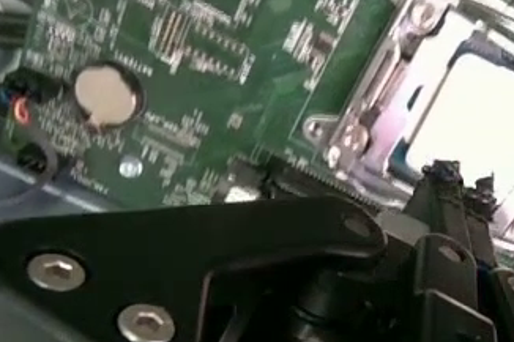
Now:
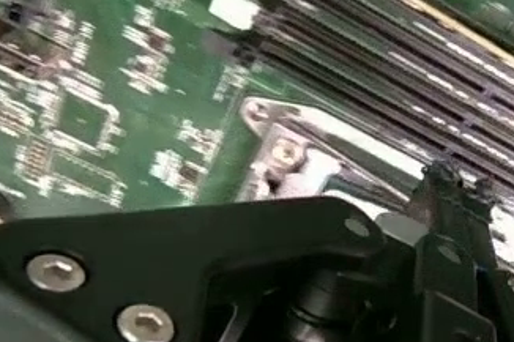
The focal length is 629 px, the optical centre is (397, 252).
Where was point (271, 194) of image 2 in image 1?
[403, 64]
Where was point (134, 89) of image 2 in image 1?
out of view
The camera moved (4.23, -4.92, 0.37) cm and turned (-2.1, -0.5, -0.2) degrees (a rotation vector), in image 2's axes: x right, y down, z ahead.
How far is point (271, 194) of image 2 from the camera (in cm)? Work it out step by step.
In image 1: (403, 64)
Lens distortion: small
Without the rotation = (403, 64) rotated by (2.1, 0.5, 0.2) degrees = (409, 39)
Disparity in y = 39 - 194 = -155 px
Pixels from centre = 39 - 252 = -213 px
Depth = (focal length * move down - pixels from centre * move ahead) / disparity = (629 * (-4.92) - (-213) * 0.37) / (-155) = (-3094.68 - (-78.81)) / (-155) = -3015.87 / (-155) = 19.5 cm
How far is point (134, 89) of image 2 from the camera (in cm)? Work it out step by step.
In image 1: out of view, so can't triangulate
Estimated depth: about 18.1 cm
